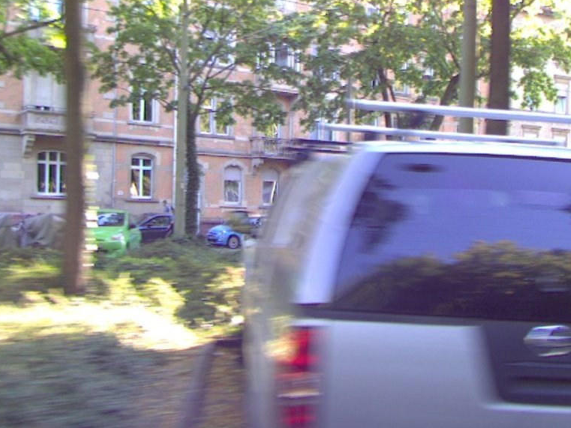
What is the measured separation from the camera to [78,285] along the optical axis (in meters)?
7.31

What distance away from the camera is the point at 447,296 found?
7.52ft

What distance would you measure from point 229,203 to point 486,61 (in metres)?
30.3

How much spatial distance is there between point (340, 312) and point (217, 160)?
122 ft

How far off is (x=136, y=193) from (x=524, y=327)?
35.5 m

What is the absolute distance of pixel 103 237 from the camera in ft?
65.0

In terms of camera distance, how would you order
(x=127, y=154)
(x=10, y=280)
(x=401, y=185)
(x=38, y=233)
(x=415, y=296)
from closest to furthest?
(x=415, y=296), (x=401, y=185), (x=10, y=280), (x=38, y=233), (x=127, y=154)

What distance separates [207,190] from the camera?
39060 millimetres

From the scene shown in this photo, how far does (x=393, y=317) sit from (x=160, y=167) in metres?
36.0

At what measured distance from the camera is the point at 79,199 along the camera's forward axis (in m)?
7.35

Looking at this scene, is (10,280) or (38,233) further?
(38,233)

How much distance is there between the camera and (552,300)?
2334mm

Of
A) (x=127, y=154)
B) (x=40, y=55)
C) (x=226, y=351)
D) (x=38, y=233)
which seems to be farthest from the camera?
(x=127, y=154)

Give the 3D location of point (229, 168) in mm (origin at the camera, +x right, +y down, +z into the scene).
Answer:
(-2992, -2356, 40010)

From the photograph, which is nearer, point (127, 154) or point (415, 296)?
point (415, 296)

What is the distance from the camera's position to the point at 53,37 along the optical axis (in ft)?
24.5

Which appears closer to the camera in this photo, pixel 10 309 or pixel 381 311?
pixel 381 311

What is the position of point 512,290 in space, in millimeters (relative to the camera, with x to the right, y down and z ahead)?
(733, 239, 2386)

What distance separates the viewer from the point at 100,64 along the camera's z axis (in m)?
22.9

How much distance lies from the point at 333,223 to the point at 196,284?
6.70m

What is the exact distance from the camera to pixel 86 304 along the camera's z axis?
6880 mm

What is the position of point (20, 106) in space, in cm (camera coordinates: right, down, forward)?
(-1186, -460, 3301)

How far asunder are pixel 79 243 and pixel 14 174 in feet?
92.0
